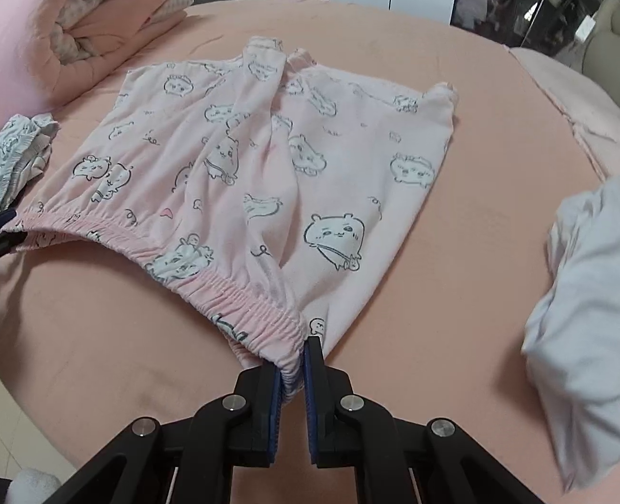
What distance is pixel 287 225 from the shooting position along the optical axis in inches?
7.57

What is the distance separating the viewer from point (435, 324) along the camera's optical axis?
0.163 m

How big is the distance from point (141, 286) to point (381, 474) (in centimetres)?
17.9

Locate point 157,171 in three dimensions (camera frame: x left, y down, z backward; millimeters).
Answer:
(132, -72, -224)

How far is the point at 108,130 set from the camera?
26.0cm

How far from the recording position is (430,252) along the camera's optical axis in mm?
190

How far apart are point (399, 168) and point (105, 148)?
29.6 cm

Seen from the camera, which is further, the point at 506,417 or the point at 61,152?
the point at 61,152

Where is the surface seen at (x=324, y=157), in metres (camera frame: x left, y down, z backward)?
(-0.012, -0.079, -0.236)

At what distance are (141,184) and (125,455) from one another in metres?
0.223

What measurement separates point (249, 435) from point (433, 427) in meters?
0.050

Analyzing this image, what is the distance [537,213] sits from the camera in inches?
8.39

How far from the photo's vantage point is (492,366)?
0.146 m

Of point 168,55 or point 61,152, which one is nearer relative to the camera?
point 61,152

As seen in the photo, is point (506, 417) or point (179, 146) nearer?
point (506, 417)

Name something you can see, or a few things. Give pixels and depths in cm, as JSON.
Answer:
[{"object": "bed", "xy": [106, 342], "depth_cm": 14.9}]

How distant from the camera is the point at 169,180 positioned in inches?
8.67

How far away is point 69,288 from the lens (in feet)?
0.545
